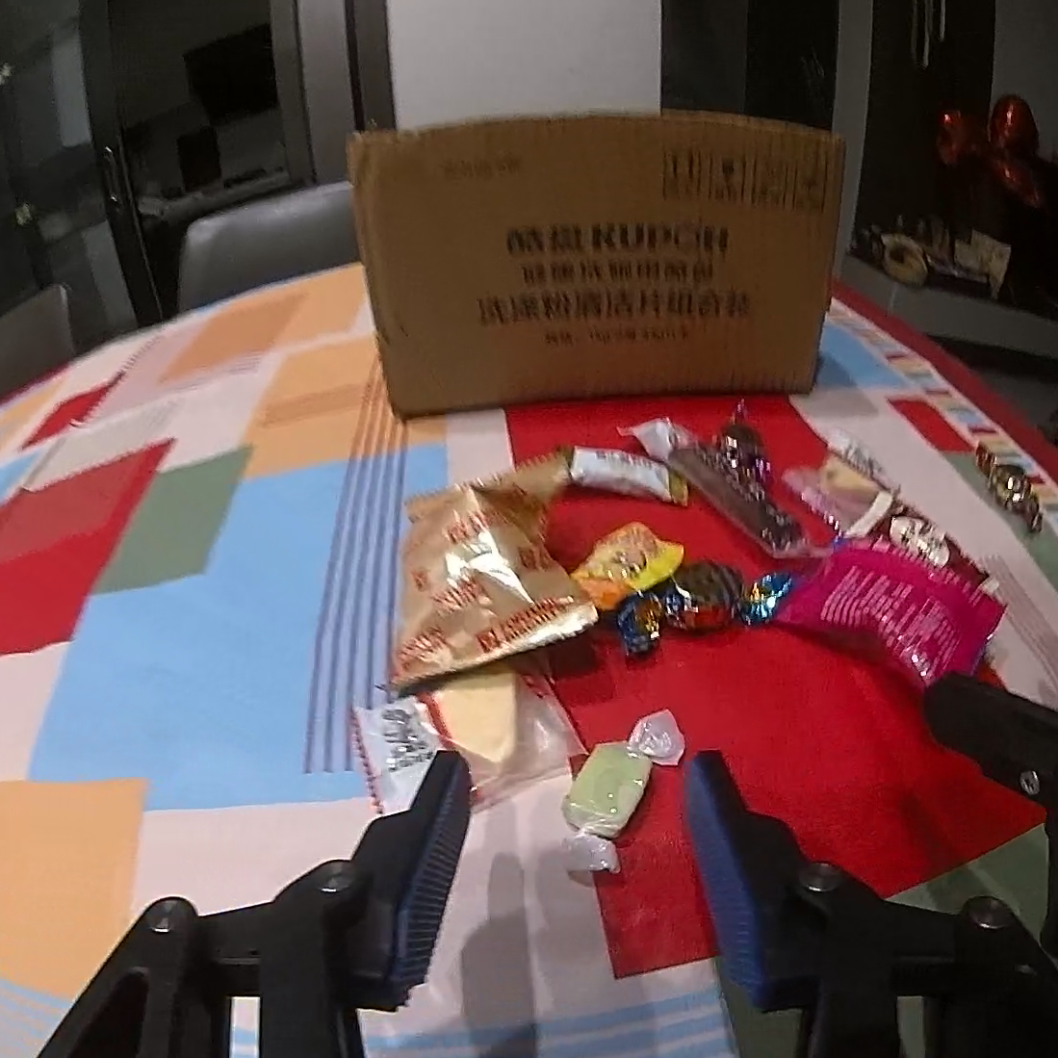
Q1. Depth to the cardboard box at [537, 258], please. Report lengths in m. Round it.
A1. Approx. 0.23 metres

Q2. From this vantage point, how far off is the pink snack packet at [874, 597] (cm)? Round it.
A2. Approx. 17 centimetres

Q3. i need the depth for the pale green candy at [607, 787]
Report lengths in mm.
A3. Approx. 147 millimetres

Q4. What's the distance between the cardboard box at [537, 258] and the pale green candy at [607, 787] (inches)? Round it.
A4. Approx. 9 inches

